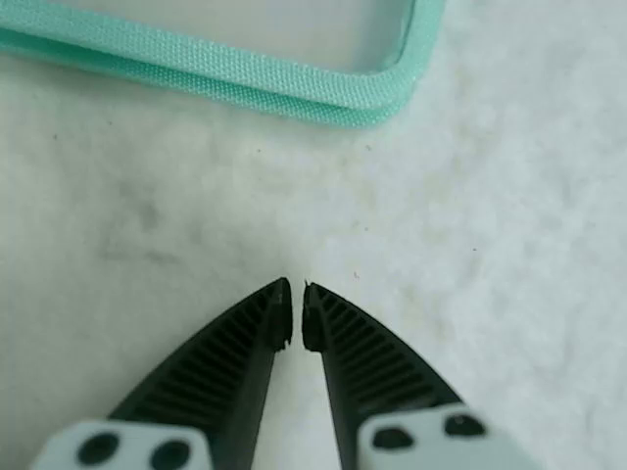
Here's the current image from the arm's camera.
- Which is the closer of the two, the surface at <445, 249> or the surface at <129, 354>?
- Looks like the surface at <129, 354>.
- If I'm looking through this camera, how far away is the surface at <328, 356>, in centimetres?
- It's about 10.5 cm away.
- How far away does the surface at <523, 159> sit from the point where this was shot, in centimetres?
- Looks like 18.1 cm.
- The surface at <337, 74> nearer to the lens than the surface at <464, 141>? True or false?
- True
- how far is the surface at <445, 249> from the surface at <337, 74> in real life
I need it in centimetres.
- It's about 7.8 cm.
